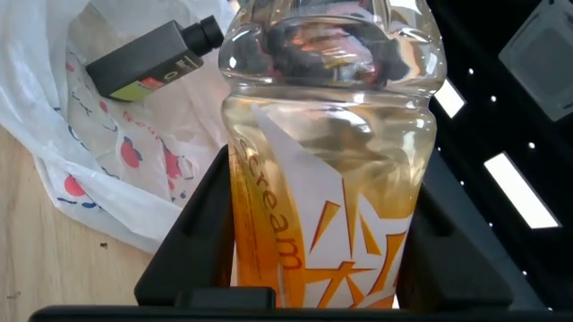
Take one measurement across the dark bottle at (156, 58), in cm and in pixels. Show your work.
Actual size ≈ 14.3 cm
Edge pixels: (98, 90), (219, 26)
Size in pixels = sqrt((219 - 98)^2 + (90 - 26)^2) = 137 px
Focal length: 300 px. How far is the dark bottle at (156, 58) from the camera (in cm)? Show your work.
Distance = focal length * actual size / size in pixels = 300 * 14.3 / 137 = 31.3 cm
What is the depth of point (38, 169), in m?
0.18
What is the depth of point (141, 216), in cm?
20.3
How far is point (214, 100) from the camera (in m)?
0.42
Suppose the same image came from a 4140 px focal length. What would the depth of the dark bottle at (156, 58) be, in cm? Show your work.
Distance = focal length * actual size / size in pixels = 4140 * 14.3 / 137 = 432.1 cm
